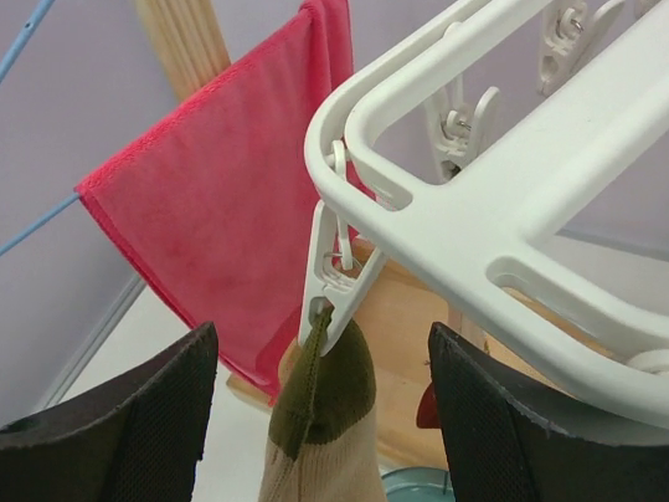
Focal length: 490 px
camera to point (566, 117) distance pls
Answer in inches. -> 4.9 in
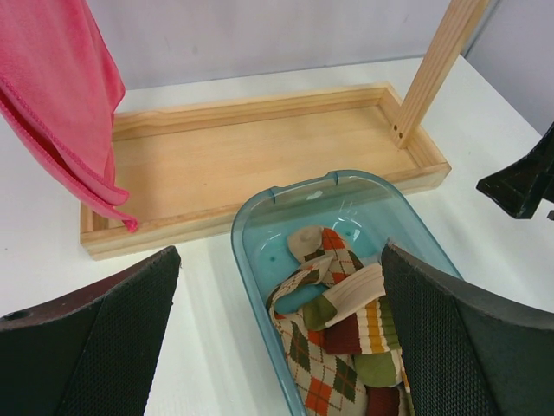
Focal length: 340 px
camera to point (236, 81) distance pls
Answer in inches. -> 28.1 in
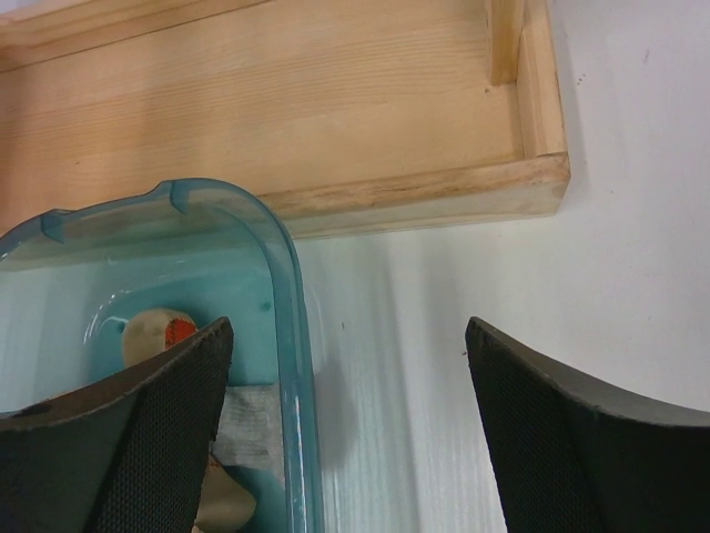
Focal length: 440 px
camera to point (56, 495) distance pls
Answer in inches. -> 2.4 in
